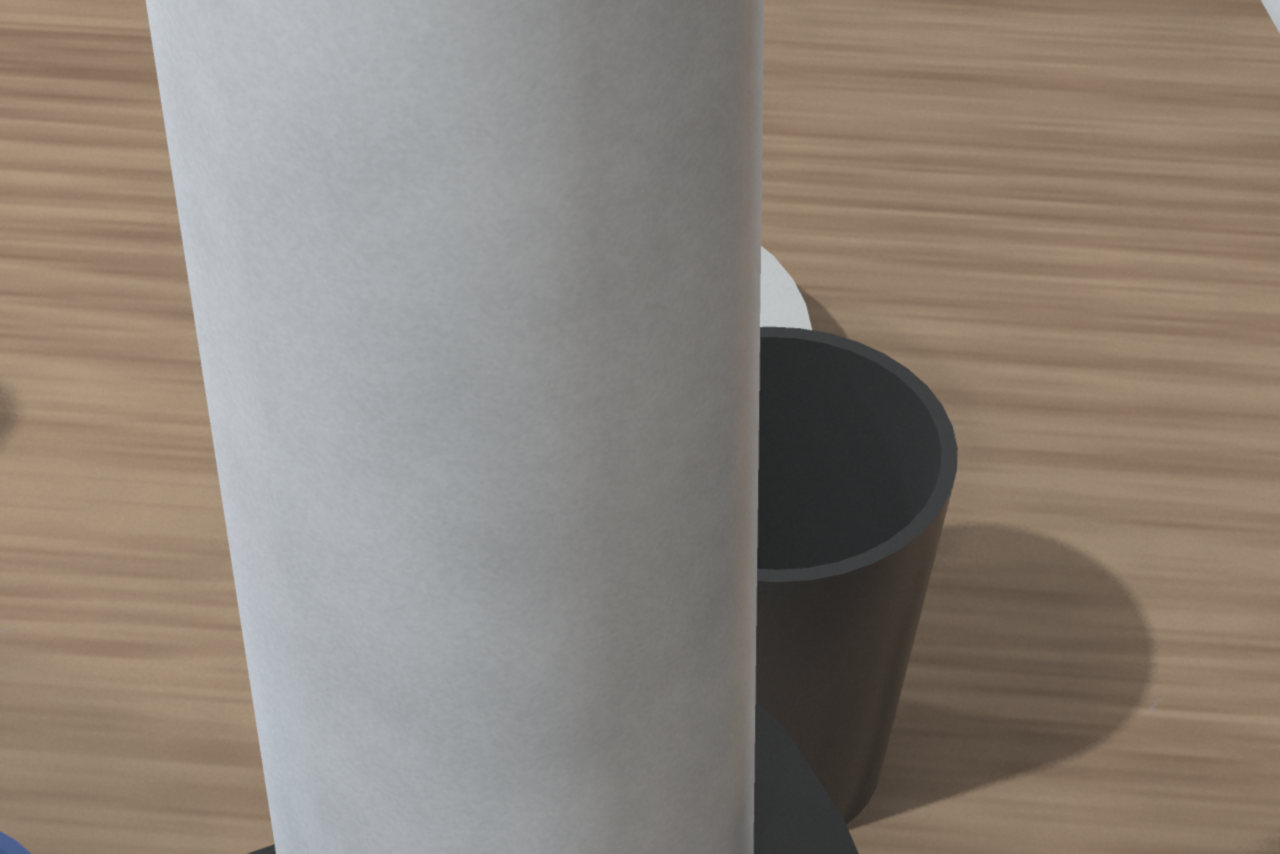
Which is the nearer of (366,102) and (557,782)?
(366,102)

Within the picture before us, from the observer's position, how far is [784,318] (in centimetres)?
68.4

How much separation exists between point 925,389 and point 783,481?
0.145ft

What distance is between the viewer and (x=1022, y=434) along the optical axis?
2.266 ft

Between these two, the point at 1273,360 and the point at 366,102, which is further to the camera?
the point at 1273,360

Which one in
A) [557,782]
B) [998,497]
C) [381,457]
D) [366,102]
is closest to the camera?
[366,102]

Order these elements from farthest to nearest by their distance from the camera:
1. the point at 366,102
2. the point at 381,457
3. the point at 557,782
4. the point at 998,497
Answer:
1. the point at 998,497
2. the point at 557,782
3. the point at 381,457
4. the point at 366,102

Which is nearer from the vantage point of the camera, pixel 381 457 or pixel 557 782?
pixel 381 457

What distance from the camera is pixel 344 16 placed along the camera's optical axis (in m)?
0.28

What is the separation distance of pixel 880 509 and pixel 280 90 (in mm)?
317

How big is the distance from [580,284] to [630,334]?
1.0 centimetres

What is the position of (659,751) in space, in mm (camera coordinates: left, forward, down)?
(-2, 361, 38)

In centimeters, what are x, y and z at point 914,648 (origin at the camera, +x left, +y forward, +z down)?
(-5.8, 64.4, 4.7)

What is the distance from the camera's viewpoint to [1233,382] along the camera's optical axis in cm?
70.2

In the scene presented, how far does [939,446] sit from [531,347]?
0.859 ft

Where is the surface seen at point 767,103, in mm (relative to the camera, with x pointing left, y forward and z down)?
(-33, 780, -83)

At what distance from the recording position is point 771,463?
1.977ft

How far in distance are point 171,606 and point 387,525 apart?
1.105 feet

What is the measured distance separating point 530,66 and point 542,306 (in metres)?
0.03

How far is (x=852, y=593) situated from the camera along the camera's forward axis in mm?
545

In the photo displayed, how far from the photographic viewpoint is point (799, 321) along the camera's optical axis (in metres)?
0.68

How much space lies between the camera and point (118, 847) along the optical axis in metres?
0.61

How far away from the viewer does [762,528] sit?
2.010 ft
